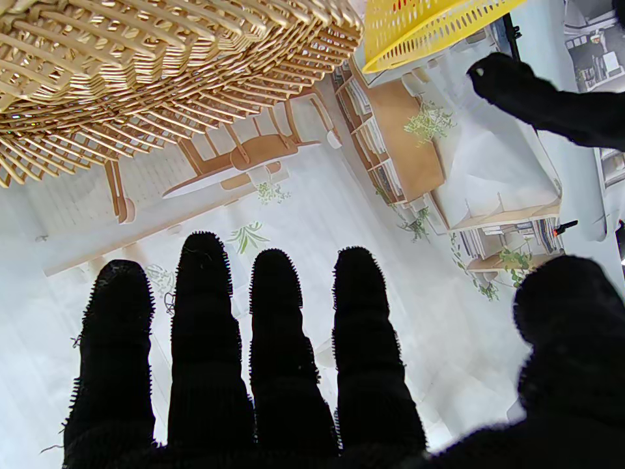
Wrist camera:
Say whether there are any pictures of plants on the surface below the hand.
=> Yes, the surface is printed with green plants.
Please compare the surface at [121, 229] and the surface at [442, 341] and say which is nearer to the camera.
=> It looks like the surface at [121, 229] is nearer.
Estimate how far the wicker basket seen at [109, 84] lies from the surface at [12, 217] in the physical scene. (Unit: m)
=> Straight line: 0.410 m.
Out of the wicker basket seen at [109, 84] and the surface at [12, 217], which one is the farther away?
=> The surface at [12, 217] is farther.
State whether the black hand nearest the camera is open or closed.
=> Open
Camera distance of the surface at [430, 226]? (Unit: m)
=> Maybe 1.093 m.
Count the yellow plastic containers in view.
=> One
